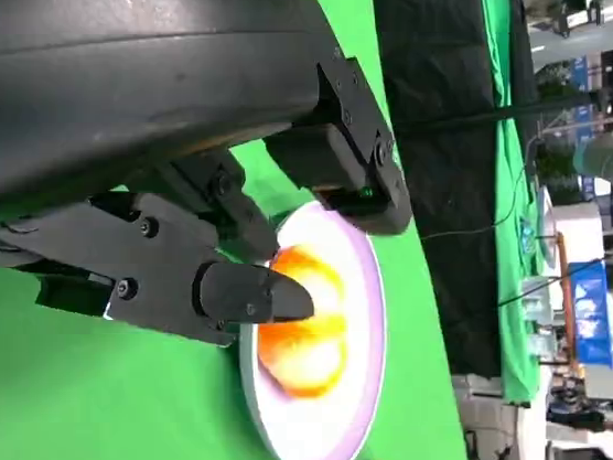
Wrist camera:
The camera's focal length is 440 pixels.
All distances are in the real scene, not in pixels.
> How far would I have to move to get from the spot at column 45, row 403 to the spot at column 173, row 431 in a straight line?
approximately 6.7 centimetres
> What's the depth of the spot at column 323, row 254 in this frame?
approximately 34.8 centimetres
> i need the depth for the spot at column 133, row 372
approximately 19.8 centimetres
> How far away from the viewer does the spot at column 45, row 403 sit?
approximately 16.6 centimetres
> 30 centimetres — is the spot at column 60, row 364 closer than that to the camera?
yes
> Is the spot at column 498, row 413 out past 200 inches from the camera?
no
